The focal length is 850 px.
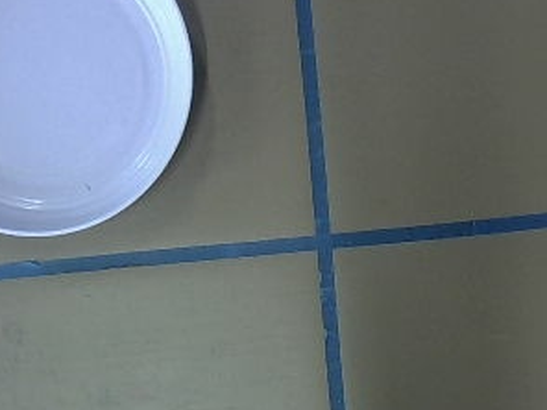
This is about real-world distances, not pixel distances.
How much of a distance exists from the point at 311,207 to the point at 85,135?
0.498 feet

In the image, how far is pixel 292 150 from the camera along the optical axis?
55.9cm

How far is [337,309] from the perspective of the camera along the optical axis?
556 mm

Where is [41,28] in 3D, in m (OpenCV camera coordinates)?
(-0.147, -0.111, 0.561)

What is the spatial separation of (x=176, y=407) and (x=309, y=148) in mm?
191

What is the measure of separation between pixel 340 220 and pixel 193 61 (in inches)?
5.48

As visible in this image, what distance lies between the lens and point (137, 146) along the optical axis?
556 mm

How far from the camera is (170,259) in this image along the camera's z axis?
560mm

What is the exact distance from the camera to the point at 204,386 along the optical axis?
0.558 metres

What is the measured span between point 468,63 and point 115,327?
285mm

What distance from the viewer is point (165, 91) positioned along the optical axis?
55.3cm

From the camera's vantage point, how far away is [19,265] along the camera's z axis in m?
0.562

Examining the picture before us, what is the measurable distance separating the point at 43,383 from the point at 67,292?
63 millimetres

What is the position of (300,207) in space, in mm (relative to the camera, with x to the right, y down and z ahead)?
(17, 2, 558)

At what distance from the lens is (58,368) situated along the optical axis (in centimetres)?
56.1

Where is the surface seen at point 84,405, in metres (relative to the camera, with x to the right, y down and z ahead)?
(-0.126, 0.133, 0.560)

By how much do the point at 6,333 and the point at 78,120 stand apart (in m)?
0.147

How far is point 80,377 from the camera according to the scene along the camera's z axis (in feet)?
1.838
